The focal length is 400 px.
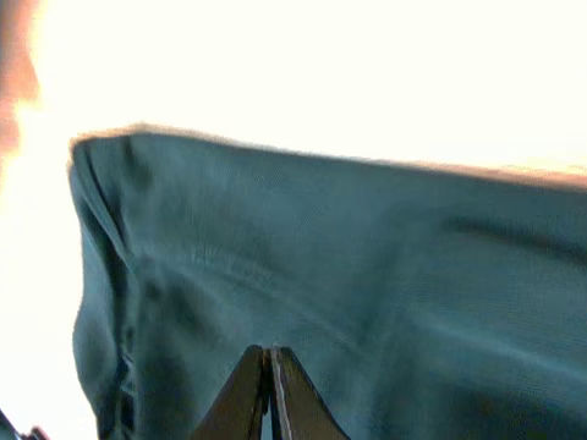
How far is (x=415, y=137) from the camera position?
0.13m

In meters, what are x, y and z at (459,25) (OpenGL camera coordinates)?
(0.048, 0.056, -0.117)

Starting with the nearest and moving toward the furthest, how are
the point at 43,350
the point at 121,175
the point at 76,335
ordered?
the point at 121,175 → the point at 76,335 → the point at 43,350

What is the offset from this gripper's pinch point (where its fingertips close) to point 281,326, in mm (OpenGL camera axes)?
(1, -11, -74)

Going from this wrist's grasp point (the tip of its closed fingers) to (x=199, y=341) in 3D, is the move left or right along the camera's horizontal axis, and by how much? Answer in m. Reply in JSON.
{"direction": "left", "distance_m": 0.041}

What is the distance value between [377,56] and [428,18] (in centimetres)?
1.8

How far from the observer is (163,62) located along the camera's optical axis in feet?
0.63

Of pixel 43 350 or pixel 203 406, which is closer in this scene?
pixel 203 406

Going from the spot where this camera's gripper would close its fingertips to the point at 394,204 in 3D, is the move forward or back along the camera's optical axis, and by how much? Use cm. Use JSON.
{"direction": "forward", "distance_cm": 4.3}

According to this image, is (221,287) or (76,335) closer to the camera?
(221,287)

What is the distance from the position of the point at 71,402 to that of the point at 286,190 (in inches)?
12.85

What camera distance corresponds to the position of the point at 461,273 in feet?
0.41

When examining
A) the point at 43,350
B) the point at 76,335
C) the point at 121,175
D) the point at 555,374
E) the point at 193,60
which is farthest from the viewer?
the point at 43,350

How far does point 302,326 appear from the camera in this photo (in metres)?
0.16

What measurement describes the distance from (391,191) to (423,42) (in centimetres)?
4.7

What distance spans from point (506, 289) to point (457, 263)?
1.5 centimetres

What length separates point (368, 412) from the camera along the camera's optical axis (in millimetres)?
149

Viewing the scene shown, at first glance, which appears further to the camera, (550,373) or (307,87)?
(307,87)

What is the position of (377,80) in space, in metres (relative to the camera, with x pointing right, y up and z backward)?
(0.028, 0.047, -0.134)

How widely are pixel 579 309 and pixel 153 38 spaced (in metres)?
0.20

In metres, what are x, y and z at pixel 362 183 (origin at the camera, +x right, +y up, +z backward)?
(0.024, 0.013, -0.143)

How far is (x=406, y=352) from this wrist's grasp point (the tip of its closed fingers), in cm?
6.4

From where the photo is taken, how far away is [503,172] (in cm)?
11.8

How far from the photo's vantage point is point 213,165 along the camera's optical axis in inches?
7.25

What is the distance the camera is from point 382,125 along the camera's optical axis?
0.14 meters

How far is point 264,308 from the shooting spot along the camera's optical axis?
0.565 ft
